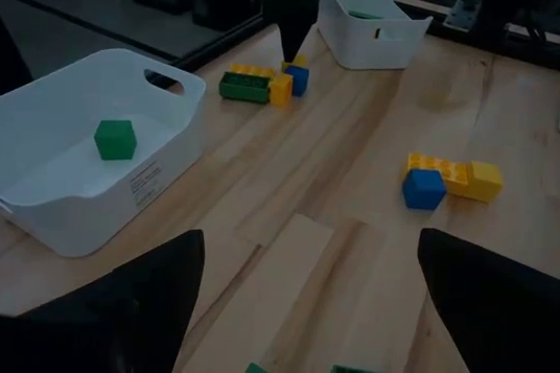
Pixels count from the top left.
If a laser pointer held at the green block at <113, 136> put its dot on the small orange block at <280, 84>, in which direction across the image was it shining, right or left? right
Which half of the photo should I crop off to keep the green block at <113, 136>, right or left? right
If the photo is revealed on screen with a downward wipe, which of the square yellow-orange brick at <485, 178> or the small orange block at <280, 84> shows up first? the small orange block
To reach the square yellow-orange brick at <485, 178> from the image centre, should the gripper move towards or away from the image's left edge? away from
Which way would a fan aimed from the small orange block at <280, 84> at the square yellow-orange brick at <485, 178> push the air, left or right as seen by the camera? right
